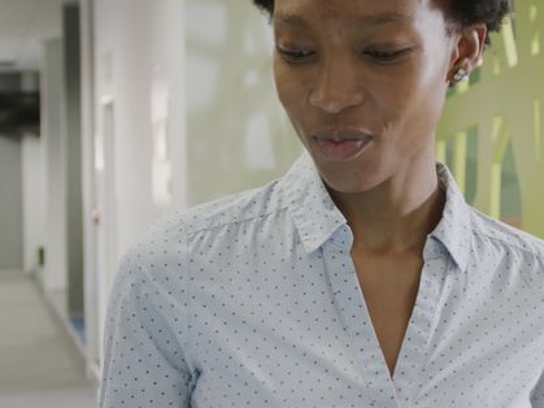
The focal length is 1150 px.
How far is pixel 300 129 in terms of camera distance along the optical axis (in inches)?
48.0

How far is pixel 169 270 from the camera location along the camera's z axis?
3.89 feet

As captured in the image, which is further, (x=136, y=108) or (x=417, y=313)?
(x=136, y=108)

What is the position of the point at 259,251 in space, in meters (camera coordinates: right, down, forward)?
(-0.01, 0.05, 1.23)

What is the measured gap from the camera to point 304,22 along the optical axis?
1.19m

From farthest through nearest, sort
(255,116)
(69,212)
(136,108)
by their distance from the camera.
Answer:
1. (69,212)
2. (136,108)
3. (255,116)

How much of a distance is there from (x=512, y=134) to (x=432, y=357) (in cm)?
135

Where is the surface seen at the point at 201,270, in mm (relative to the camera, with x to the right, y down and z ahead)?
(-70, 68, 1195)

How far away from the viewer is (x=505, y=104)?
8.06 feet

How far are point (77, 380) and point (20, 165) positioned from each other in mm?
10808

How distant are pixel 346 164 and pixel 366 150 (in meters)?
0.03

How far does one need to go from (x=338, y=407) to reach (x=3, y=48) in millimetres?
13857

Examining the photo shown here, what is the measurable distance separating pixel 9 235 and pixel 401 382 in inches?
684

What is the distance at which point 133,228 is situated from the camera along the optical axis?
20.1ft

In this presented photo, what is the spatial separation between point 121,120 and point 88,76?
2.14 meters

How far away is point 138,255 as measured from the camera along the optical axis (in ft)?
3.90

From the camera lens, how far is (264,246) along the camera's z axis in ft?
4.06

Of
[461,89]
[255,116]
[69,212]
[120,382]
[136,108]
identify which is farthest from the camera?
[69,212]

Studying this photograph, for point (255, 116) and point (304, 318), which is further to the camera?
point (255, 116)

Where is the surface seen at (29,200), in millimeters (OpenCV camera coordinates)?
(-3590, -50, 17900)

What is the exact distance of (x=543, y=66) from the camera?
89.3 inches

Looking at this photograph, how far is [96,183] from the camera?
8.35 metres

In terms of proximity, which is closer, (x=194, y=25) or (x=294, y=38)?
(x=294, y=38)
